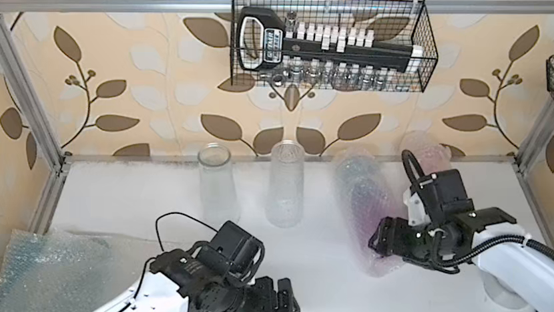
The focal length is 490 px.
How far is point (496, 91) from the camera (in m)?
1.117
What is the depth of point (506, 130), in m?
1.198
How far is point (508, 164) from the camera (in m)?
1.228
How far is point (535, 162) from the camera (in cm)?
123.6
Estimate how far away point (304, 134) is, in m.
1.218
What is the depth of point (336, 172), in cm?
113.0
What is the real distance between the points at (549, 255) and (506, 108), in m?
0.692
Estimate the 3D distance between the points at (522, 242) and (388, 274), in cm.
42.7
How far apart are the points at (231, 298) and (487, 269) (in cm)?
34.1
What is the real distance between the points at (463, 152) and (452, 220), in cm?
65.7
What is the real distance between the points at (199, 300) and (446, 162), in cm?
76.9
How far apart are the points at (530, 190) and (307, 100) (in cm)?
60.8
